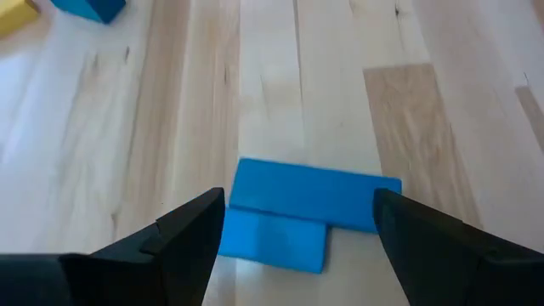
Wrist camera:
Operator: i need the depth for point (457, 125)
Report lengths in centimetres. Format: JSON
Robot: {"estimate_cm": 16.7}
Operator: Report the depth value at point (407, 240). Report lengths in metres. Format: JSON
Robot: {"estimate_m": 0.083}
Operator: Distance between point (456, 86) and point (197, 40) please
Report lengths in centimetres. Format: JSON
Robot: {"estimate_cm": 19.0}
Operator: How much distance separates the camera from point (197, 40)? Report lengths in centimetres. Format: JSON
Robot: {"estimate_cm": 21.8}
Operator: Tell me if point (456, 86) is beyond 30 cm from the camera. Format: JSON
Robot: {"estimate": false}
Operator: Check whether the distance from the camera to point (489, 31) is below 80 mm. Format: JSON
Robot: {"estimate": false}
